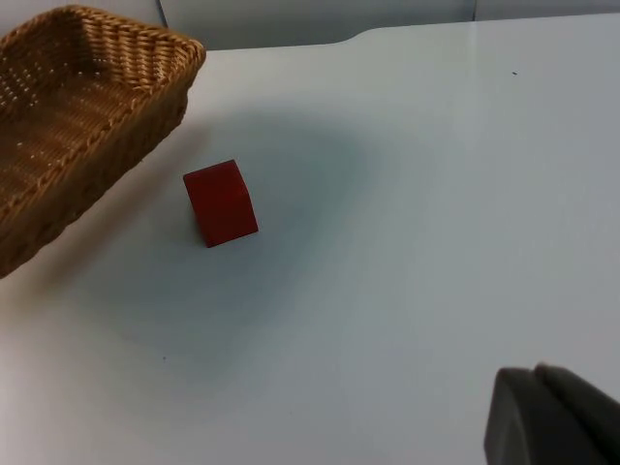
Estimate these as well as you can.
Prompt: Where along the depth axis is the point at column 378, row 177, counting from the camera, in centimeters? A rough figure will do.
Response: Maybe 56 cm.

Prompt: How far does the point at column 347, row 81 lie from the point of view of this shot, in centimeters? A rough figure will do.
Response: About 68 cm.

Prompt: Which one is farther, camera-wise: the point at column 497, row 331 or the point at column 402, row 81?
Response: Farther: the point at column 402, row 81

